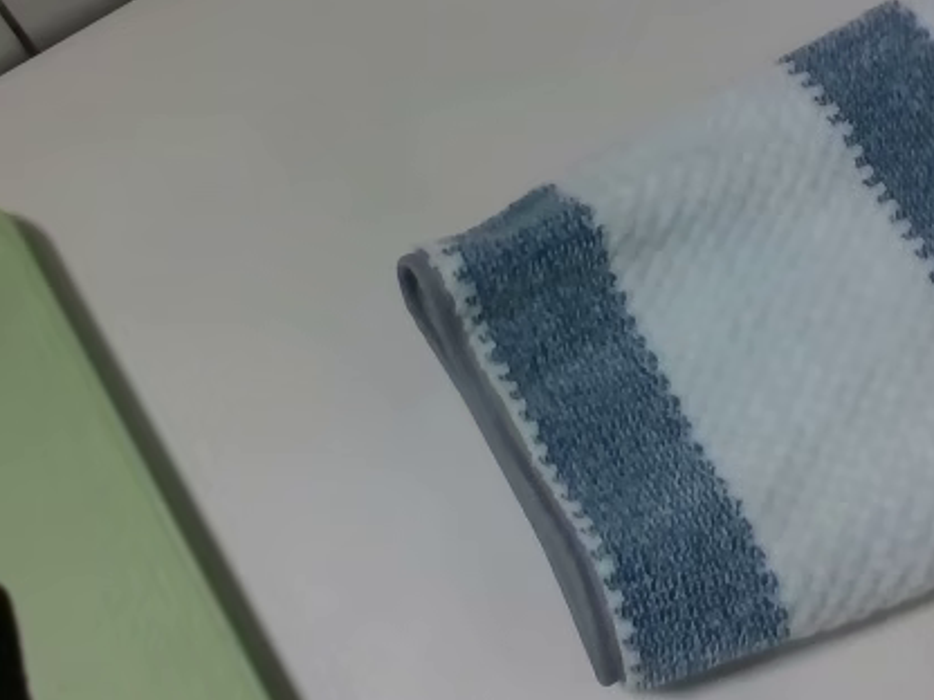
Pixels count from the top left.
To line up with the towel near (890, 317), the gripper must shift right.
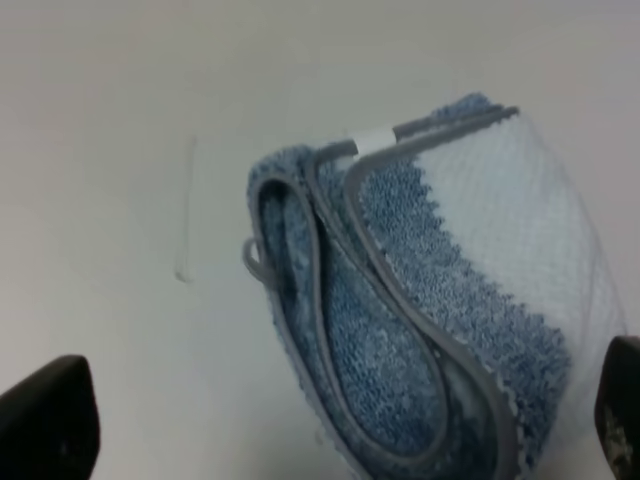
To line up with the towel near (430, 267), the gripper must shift right.
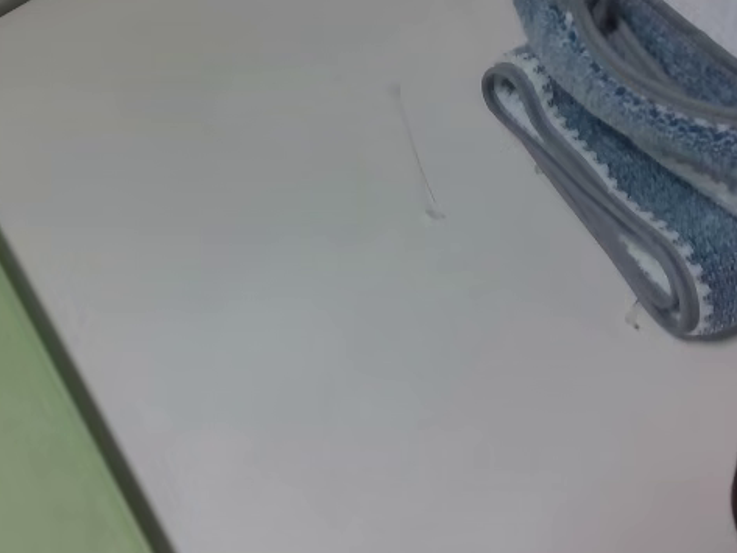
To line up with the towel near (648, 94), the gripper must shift right.
